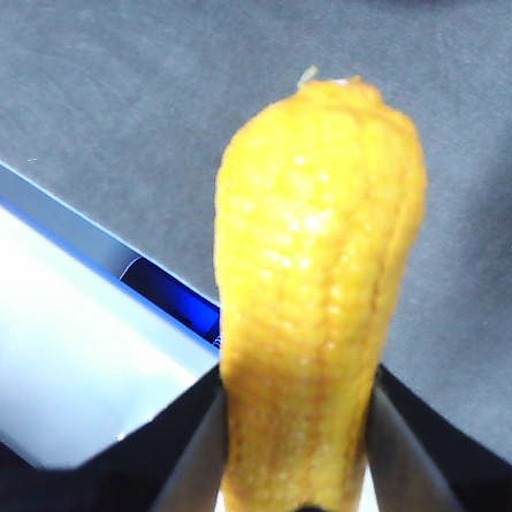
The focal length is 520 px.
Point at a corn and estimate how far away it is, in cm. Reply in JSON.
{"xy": [312, 312], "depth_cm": 9.6}
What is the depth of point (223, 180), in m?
0.098
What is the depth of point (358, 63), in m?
0.329
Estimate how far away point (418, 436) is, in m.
0.093
